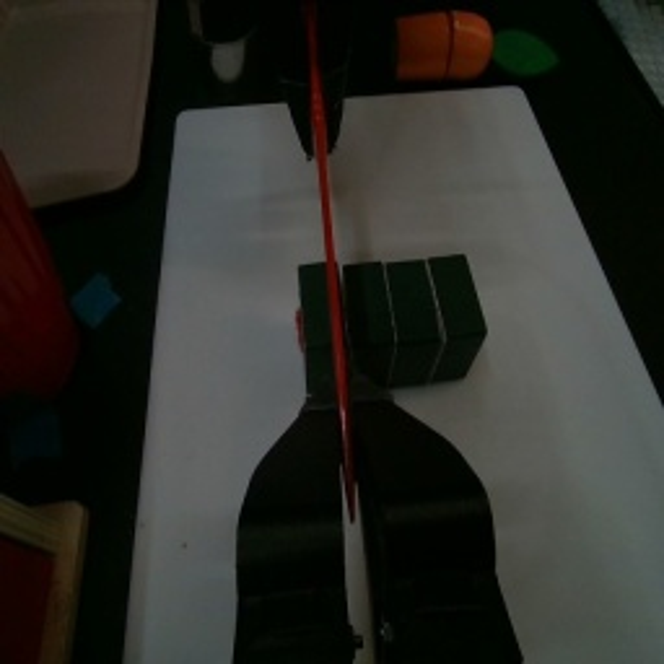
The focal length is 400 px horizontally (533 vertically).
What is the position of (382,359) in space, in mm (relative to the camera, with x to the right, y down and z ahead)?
(24, 7, 196)

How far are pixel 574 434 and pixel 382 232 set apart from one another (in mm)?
146

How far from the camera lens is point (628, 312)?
0.25 m

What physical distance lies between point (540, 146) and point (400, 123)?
10.9cm

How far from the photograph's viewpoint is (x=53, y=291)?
199mm

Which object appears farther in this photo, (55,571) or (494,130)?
(494,130)

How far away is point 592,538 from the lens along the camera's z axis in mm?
197

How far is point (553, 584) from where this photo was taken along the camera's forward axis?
0.19 meters

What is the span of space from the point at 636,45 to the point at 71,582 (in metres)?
0.91

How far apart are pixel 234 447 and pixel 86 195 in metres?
0.18

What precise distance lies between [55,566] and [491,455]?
0.21 meters

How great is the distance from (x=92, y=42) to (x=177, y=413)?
29.4cm

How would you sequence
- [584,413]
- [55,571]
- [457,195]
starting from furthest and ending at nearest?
[457,195]
[584,413]
[55,571]

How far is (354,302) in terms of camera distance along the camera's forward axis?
0.20 meters

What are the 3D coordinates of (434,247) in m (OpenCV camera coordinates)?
(0.068, -0.046, 0.266)

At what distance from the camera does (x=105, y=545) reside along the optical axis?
191 mm

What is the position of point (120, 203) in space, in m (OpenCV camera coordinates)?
(-0.148, -0.071, 0.278)

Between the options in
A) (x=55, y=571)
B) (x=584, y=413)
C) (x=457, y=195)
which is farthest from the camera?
(x=457, y=195)

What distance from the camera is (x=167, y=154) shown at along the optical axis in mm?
298

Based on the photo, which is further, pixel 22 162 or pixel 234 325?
pixel 22 162

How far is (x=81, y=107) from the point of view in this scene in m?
0.32

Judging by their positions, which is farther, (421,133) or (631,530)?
(421,133)

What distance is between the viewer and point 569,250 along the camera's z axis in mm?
269
